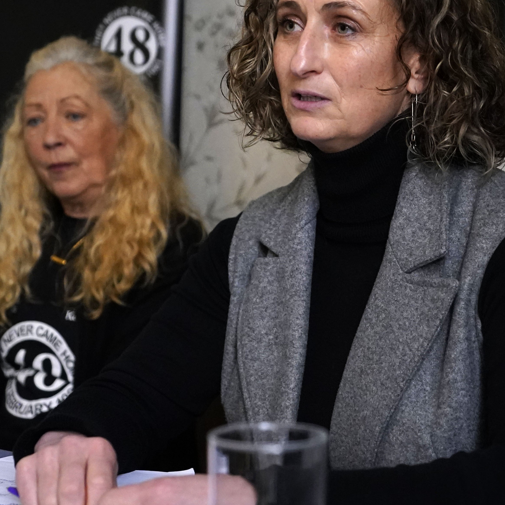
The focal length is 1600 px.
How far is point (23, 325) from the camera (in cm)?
222.9
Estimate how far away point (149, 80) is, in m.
2.456
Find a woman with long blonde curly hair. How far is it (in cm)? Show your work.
Pixel: (63, 250)
Edges: (1, 445), (126, 68)
Apparent size = √((126 − 1)² + (445 − 68)²) = 397 px
Actual size ≈ 56.7 cm
Depth = focal length × actual size ÷ apparent size = 1600 × 56.7 ÷ 397 = 228.5 cm
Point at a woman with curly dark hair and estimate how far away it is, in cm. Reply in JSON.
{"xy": [363, 288], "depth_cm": 157.5}
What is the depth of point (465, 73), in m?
1.587
